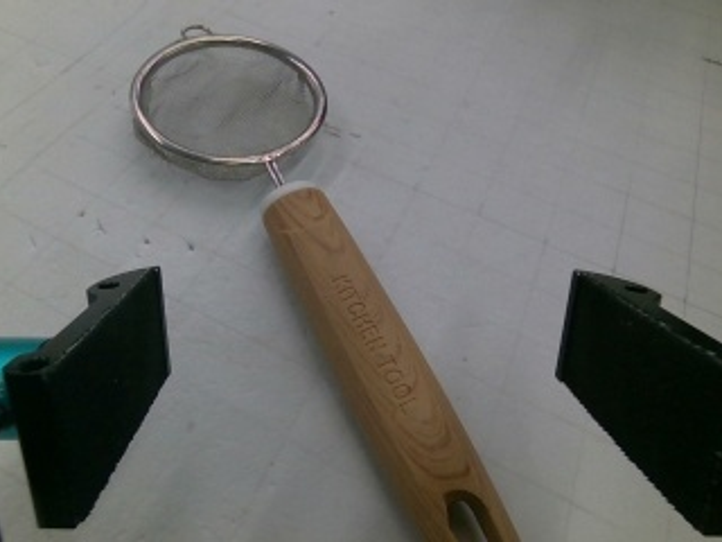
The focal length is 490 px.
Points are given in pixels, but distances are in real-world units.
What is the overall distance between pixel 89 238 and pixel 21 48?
113mm

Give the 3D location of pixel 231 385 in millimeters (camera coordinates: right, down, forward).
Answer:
(-36, 31, 132)

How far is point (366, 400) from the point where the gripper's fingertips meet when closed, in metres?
0.025

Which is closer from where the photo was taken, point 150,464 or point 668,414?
point 668,414

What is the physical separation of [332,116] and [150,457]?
143 mm

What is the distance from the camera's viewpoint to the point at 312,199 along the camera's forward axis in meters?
0.148

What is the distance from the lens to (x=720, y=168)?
215 millimetres

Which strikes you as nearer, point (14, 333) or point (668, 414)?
point (668, 414)

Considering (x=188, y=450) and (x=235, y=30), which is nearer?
(x=188, y=450)

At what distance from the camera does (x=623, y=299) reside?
0.087 m

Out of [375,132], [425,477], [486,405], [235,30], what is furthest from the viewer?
[235,30]

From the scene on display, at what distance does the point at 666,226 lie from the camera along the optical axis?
191mm

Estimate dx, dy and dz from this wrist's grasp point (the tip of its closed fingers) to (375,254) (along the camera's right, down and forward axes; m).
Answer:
(0.005, -0.013, 0.050)

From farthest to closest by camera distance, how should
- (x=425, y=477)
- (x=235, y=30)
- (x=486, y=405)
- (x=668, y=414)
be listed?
(x=235, y=30) > (x=486, y=405) > (x=425, y=477) > (x=668, y=414)

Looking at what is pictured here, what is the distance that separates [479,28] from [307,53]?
9.2 cm

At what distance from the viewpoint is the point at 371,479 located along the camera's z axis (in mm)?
124

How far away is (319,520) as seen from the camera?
11.7 cm

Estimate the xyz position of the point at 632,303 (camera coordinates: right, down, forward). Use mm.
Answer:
(45, 5, 85)

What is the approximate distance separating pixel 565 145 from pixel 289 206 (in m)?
0.127

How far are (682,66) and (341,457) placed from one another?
0.841 ft

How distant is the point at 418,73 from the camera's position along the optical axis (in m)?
0.224

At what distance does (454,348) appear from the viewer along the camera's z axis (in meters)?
0.149

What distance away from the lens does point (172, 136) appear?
0.180 metres

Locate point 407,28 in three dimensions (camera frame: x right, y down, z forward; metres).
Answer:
(0.022, -0.120, 0.244)

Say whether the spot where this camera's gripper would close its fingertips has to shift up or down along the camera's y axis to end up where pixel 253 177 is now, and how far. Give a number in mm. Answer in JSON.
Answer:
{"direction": "up", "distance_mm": 41}

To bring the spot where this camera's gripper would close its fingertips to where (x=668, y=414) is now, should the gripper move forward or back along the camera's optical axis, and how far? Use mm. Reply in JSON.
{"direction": "back", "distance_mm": 37}

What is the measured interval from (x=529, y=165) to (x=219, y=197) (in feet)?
0.395
